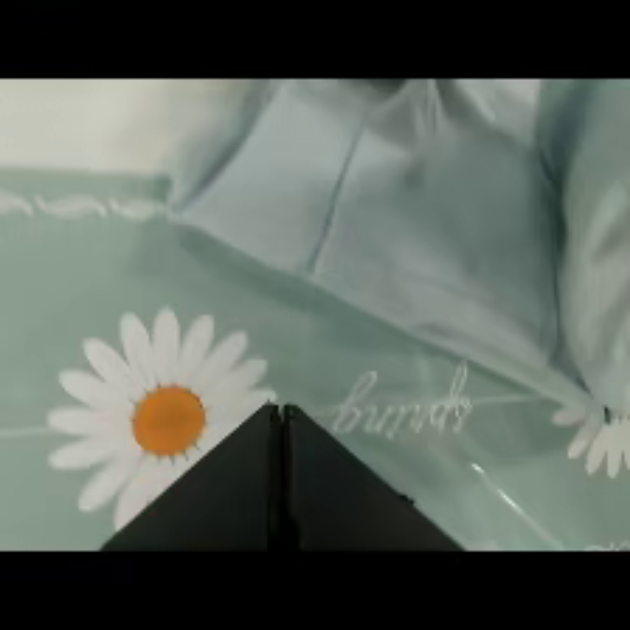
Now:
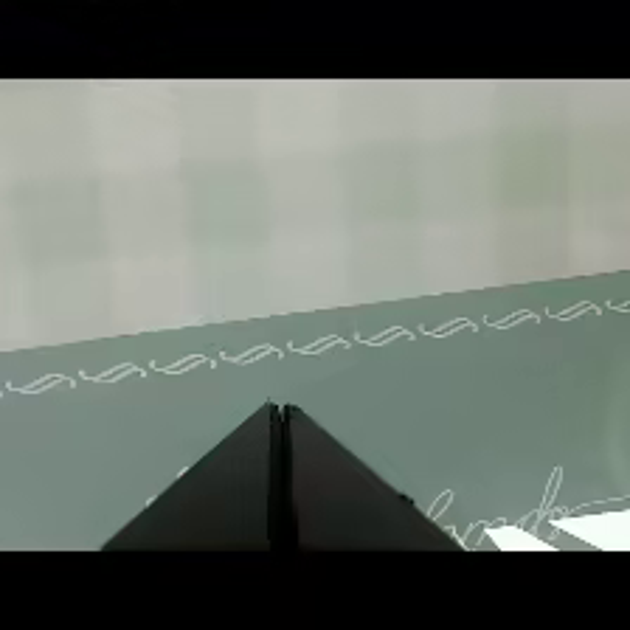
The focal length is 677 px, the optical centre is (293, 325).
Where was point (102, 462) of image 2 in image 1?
[34, 290]
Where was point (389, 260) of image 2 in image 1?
[335, 137]
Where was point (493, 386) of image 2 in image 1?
[413, 274]
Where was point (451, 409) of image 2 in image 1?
[376, 289]
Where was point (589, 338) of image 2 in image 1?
[490, 244]
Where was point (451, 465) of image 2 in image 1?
[373, 345]
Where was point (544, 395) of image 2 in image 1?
[453, 289]
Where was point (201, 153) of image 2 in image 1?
out of view
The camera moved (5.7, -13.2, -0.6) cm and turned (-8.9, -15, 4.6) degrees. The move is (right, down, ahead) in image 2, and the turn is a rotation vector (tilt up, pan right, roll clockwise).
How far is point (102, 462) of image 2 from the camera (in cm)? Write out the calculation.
In image 1: (34, 290)
Lens distortion: small
With the camera's turn undone = (34, 290) rotated by (8.9, 15, -4.6) degrees = (214, 201)
Shift in y = 201 - 462 = -261 px
Pixels from centre = 201 - 325 = -124 px
Depth = (focal length × move down - pixels from centre × move ahead) / shift = (677 × (-13.2) - (-124) × (-0.6)) / (-261) = (-8936.4 - 74.4) / (-261) = -9010.8 / (-261) = 34.5 cm
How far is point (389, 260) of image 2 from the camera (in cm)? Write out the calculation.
In image 1: (335, 137)
Lens distortion: small
With the camera's turn undone = (335, 137) rotated by (8.9, 15, -4.6) degrees = (507, -7)
Shift in y = -7 - 260 = -267 px
Pixels from centre = -7 - 325 = -332 px
Depth = (focal length × move down - pixels from centre × move ahead) / shift = (677 × (-13.2) - (-332) × (-0.6)) / (-267) = (-8936.4 - 199.2) / (-267) = -9135.6 / (-267) = 34.2 cm
